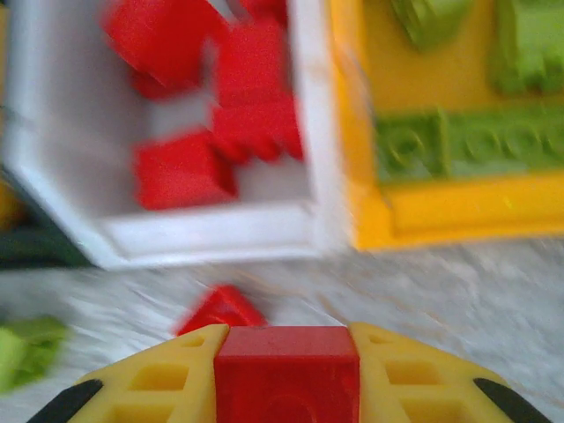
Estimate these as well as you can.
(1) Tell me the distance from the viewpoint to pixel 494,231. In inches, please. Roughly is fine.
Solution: Around 5 inches.
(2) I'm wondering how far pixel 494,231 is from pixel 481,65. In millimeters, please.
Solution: Around 89 millimeters.
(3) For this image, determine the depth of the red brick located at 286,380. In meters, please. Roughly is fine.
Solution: Around 0.07 meters.
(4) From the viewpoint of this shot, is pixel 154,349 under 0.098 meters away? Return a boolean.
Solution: True
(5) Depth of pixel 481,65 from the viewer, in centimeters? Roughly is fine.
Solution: Around 17 centimeters.
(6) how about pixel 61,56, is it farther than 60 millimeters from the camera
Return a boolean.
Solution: True
